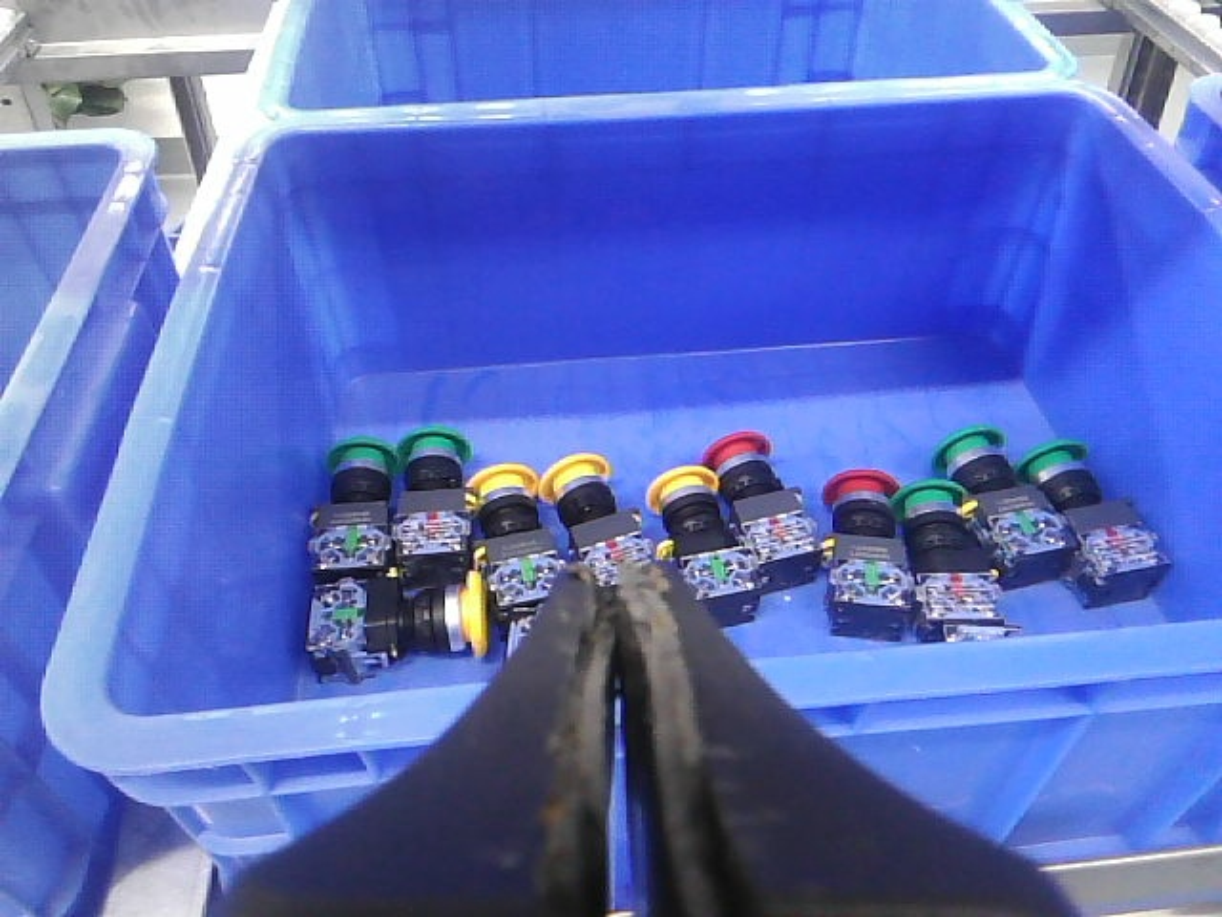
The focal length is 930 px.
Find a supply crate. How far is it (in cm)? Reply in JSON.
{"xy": [363, 52], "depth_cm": 69.2}
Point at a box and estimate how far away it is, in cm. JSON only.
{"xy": [86, 287], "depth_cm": 36.4}
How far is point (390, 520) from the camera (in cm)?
45.2
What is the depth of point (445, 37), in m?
0.741
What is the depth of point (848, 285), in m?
0.545
